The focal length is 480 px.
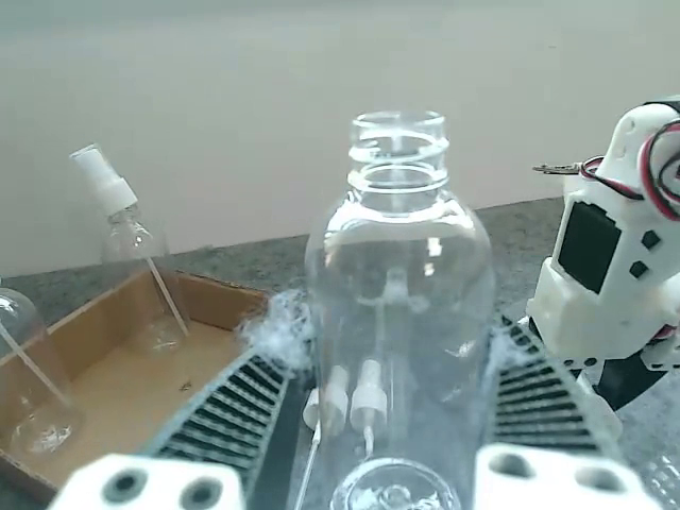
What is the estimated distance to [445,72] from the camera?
0.436 meters

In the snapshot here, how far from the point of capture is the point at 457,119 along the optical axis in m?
0.458

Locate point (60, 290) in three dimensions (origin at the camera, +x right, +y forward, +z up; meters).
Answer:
(-0.246, 0.424, -0.032)

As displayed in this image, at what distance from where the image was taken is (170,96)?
1.320ft

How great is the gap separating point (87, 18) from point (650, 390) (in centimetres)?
46.1

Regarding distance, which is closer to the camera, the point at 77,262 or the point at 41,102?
the point at 41,102

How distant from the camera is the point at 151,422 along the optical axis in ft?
0.926

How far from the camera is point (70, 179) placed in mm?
418

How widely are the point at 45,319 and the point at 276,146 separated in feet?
0.787

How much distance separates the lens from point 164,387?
0.307 m

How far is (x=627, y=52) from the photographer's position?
0.458 m

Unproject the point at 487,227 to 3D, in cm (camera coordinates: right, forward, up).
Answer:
(14.3, 46.6, 2.5)

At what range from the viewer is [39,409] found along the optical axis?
295mm

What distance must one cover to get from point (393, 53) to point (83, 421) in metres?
0.365

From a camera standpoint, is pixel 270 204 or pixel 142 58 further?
pixel 270 204

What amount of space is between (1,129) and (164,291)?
0.679ft

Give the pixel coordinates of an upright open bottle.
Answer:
(400, 308)

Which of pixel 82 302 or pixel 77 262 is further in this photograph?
pixel 77 262
